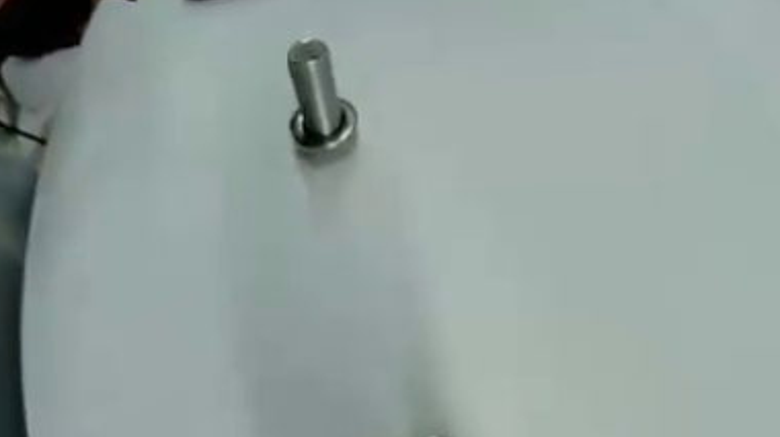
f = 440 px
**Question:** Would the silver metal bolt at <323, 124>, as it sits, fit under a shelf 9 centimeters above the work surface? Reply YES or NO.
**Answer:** YES

